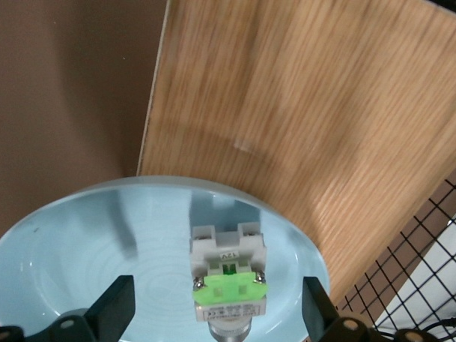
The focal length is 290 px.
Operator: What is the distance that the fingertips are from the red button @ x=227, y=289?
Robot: The gap is 2.9 cm.
